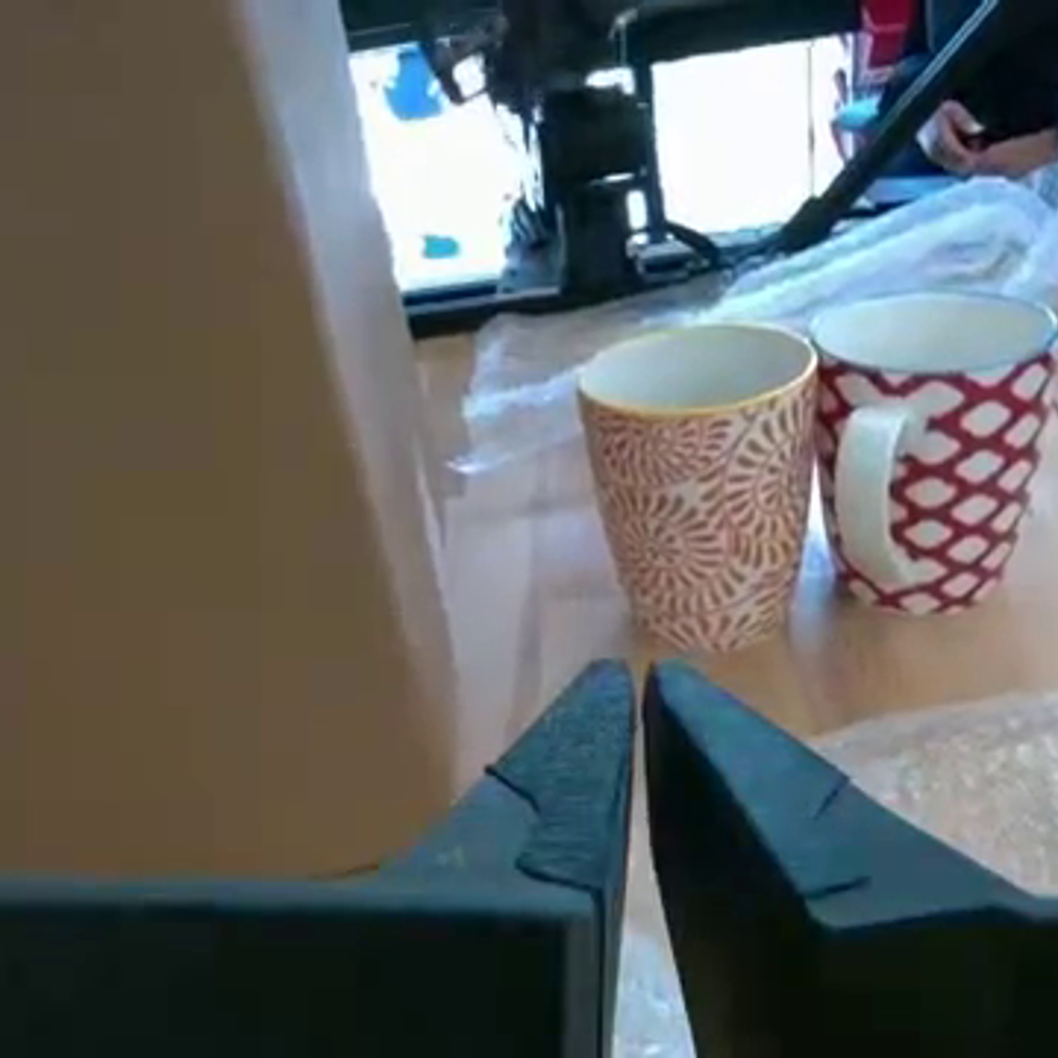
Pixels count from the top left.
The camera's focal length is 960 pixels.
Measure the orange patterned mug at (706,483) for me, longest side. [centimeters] 12.6 cm.
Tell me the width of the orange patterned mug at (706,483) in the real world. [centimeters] 7.5 cm.
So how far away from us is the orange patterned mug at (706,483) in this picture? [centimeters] 31.7 cm.
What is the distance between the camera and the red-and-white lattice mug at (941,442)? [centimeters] 32.1 cm.
